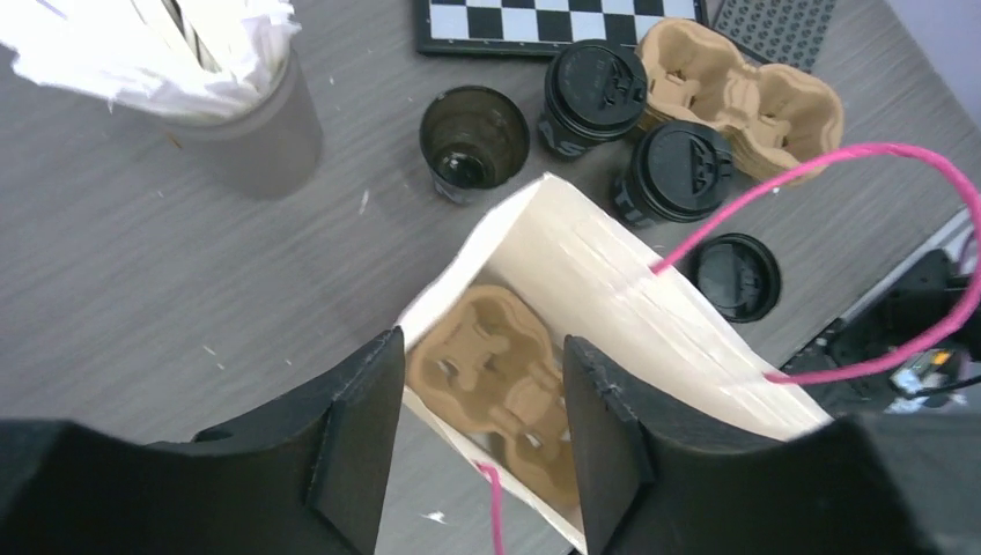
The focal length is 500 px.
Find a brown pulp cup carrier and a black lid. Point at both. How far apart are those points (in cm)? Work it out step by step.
Brown pulp cup carrier: pixel (485, 376), depth ≈ 41.3 cm
Black lid: pixel (600, 75), depth ≈ 41.7 cm
Difference in the image plane ≈ 26.9 cm
Depth difference = 41.7 - 41.3 = 0.4 cm
Total distance = √(difference in the image plane² + depth difference²) = √(26.9² + 0.4²) = 26.9 cm
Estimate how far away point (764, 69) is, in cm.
48.1
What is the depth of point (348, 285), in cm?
45.6
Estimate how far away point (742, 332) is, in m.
0.519
